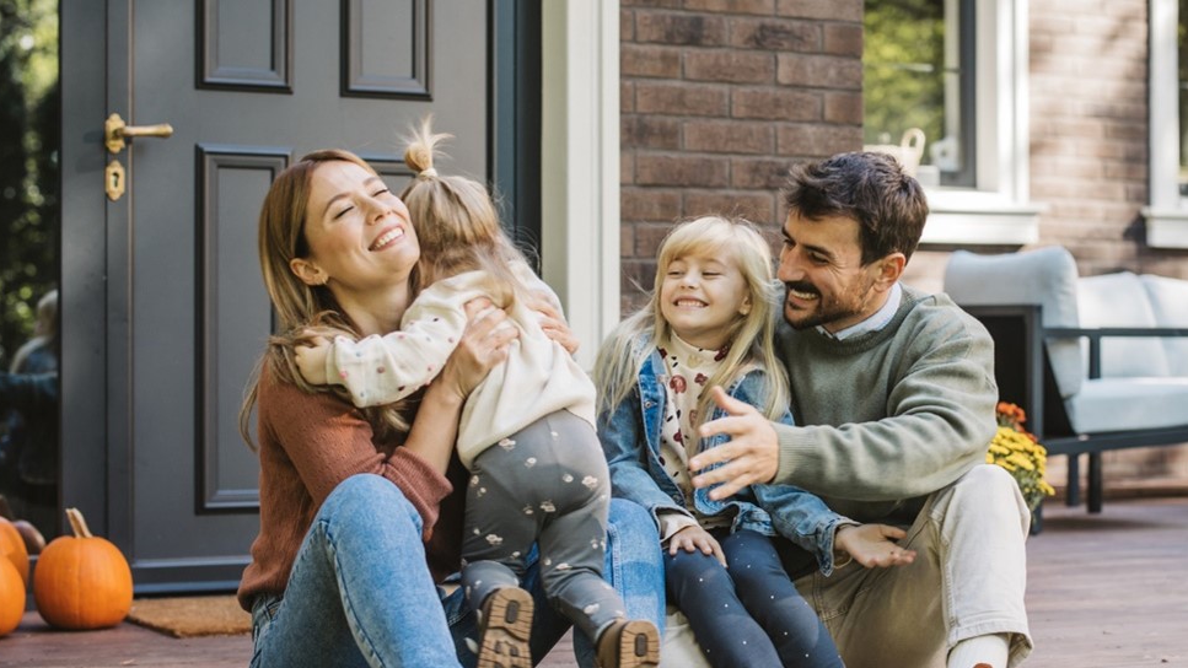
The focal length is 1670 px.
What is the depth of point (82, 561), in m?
3.279
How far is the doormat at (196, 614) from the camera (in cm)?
339.1
